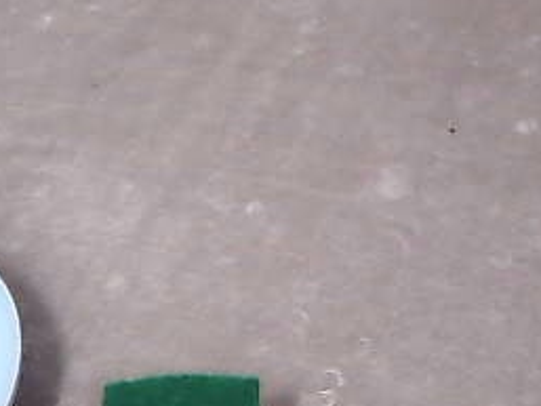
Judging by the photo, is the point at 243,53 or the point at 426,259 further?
the point at 243,53

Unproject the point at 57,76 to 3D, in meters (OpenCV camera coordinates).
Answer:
(-0.137, -0.081, 0.620)

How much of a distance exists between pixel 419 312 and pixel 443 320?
12 mm

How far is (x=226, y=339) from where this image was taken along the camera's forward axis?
0.450 metres

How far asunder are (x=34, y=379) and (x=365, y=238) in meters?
0.179

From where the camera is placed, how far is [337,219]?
1.641ft

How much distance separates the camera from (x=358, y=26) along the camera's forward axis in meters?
0.624

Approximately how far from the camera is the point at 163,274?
0.486m

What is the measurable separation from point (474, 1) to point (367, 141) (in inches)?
5.98

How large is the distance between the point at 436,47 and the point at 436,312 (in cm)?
21.4

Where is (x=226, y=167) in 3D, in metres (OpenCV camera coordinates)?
(-0.025, -0.020, 0.540)

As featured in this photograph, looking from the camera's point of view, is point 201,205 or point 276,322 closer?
point 276,322

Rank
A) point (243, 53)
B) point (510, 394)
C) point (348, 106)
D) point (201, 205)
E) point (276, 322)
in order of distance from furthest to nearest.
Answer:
point (243, 53), point (348, 106), point (201, 205), point (276, 322), point (510, 394)

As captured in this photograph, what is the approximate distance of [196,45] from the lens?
630 millimetres

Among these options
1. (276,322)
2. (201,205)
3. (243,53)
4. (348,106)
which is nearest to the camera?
(276,322)

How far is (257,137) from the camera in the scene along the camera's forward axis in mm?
556

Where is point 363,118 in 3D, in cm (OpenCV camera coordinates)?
(5.4, -4.9, 55.8)

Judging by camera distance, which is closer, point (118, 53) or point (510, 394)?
point (510, 394)

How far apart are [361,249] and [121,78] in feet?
0.708

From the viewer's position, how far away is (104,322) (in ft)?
1.529

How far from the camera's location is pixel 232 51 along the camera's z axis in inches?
24.39

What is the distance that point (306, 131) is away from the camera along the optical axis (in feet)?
1.819

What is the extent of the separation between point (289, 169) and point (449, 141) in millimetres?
91
